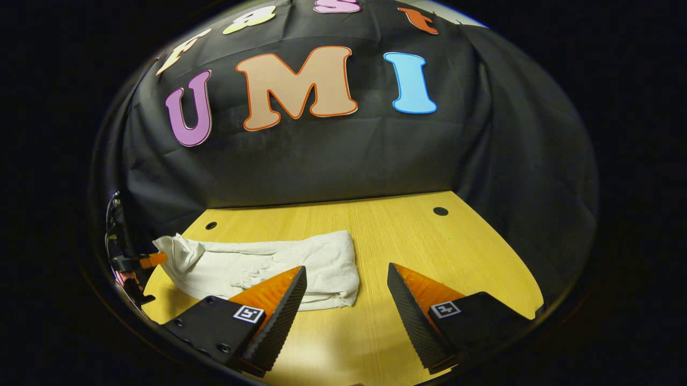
Quick one: depth of the trousers seen at [257, 263]? Measure in mm.
Answer:
Around 355 millimetres.
Which one is closer to the lens, point [425, 266] or point [278, 152], in this image?
Answer:
Point [425, 266], it seems.
Check the photo: how much farther is point [439, 228] than point [356, 319]? Measure in mm.
Answer:
About 212 millimetres.
